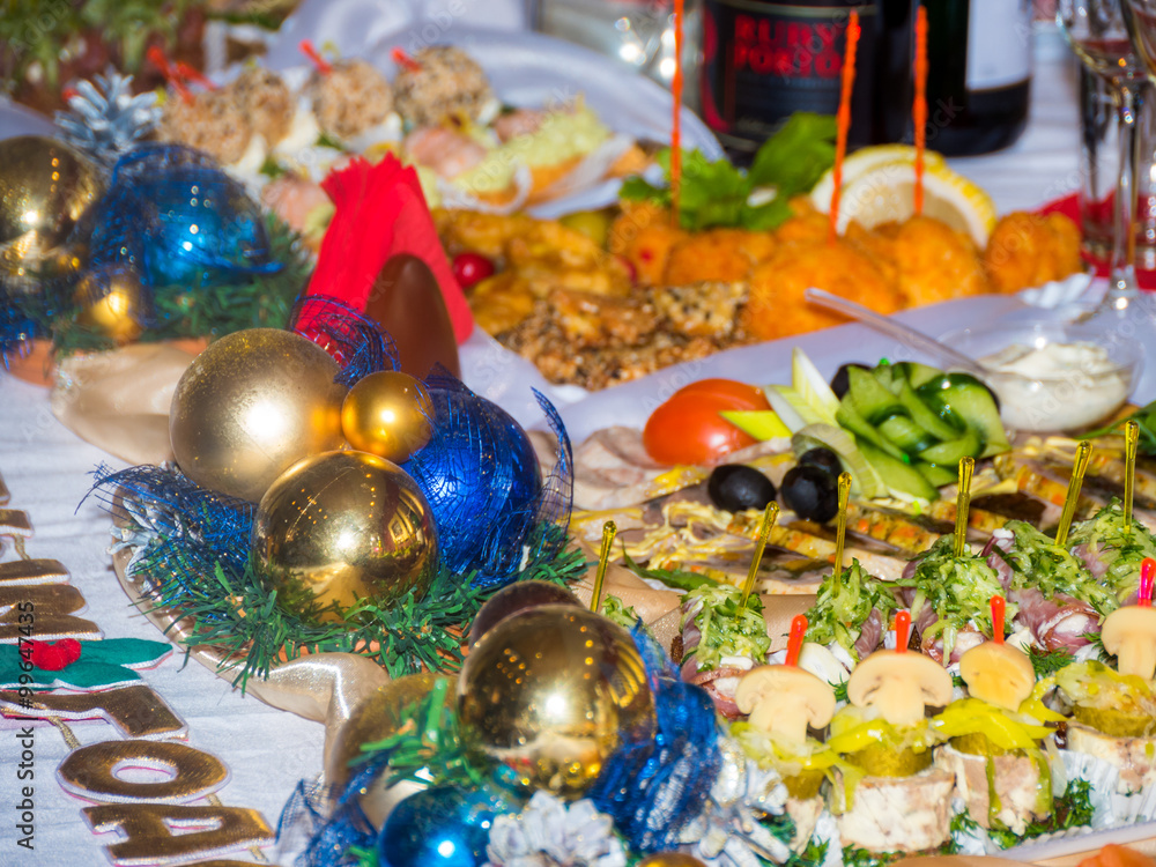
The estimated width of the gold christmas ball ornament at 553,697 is 5 cm.
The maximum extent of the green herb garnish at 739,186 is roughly 12 cm.
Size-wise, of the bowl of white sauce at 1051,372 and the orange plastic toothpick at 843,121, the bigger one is the orange plastic toothpick.
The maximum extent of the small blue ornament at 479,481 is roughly 7 cm.
